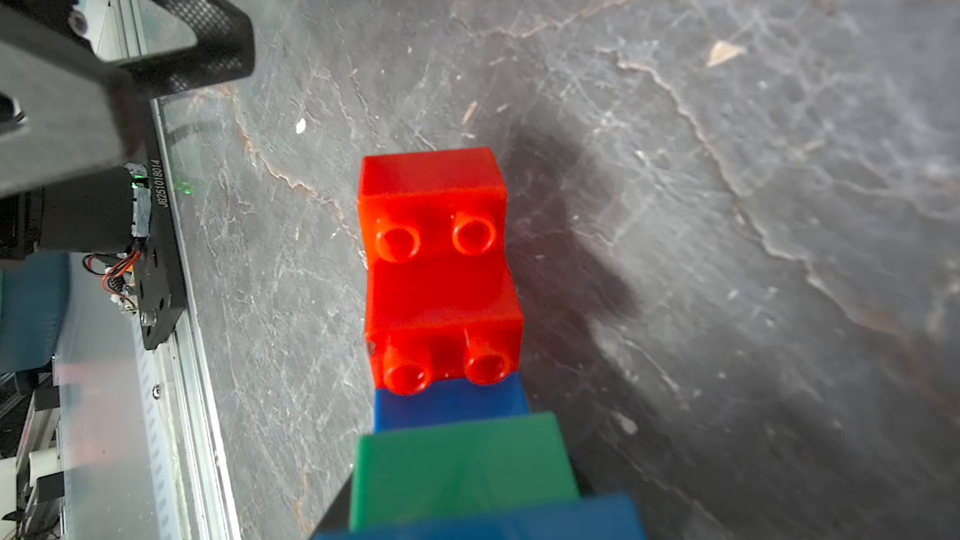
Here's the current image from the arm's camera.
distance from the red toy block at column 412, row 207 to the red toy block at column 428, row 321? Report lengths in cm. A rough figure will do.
2 centimeters
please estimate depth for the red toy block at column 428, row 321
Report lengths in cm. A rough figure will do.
8 centimeters
